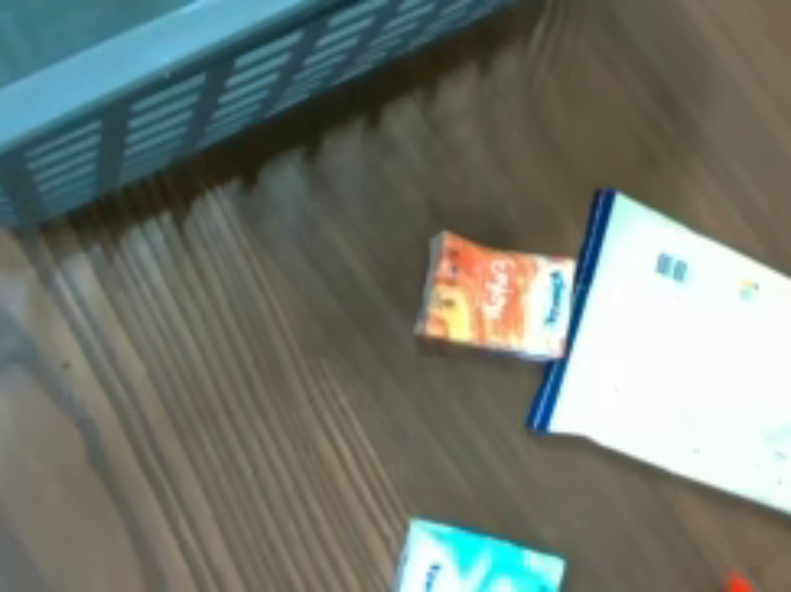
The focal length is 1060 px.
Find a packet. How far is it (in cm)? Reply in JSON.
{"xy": [499, 291], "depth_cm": 53.1}
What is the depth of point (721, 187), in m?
0.628
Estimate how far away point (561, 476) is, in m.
0.545
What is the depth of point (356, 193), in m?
0.552
